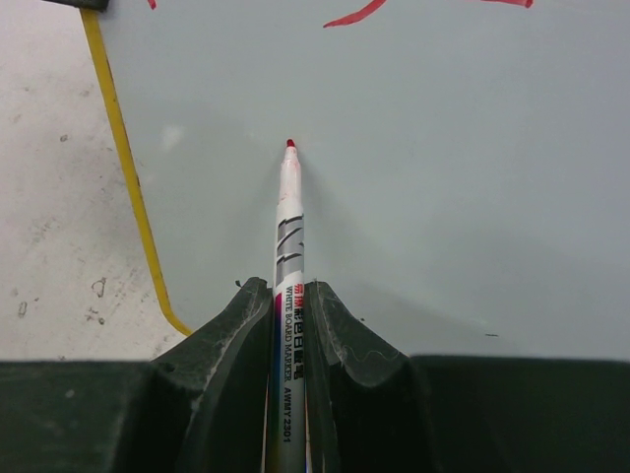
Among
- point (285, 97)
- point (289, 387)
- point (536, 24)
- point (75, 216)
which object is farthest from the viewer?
point (75, 216)

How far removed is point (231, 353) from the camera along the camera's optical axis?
79 mm

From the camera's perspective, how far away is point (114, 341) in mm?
277

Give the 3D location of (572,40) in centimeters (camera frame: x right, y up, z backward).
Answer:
(8.3, 6.3, -14.1)

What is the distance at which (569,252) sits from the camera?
0.592 ft

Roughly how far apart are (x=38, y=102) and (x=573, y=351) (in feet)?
1.434

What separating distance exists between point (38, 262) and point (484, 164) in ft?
1.008

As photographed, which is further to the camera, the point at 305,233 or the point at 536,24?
the point at 305,233

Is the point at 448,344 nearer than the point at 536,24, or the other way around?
the point at 536,24

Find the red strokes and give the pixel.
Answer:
(355, 17)

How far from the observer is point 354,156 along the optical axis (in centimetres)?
17.1

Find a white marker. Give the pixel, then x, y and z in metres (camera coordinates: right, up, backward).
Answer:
(287, 236), at (-0.009, 0.000, -0.142)

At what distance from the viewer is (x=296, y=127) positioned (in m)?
0.168

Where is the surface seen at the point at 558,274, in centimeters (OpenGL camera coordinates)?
(10.4, -1.6, -18.7)

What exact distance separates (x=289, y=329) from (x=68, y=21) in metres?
0.433

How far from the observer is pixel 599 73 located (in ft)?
0.474

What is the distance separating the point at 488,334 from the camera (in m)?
0.212

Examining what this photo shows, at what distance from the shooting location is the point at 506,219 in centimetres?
17.6

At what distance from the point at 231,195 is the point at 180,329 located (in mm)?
100
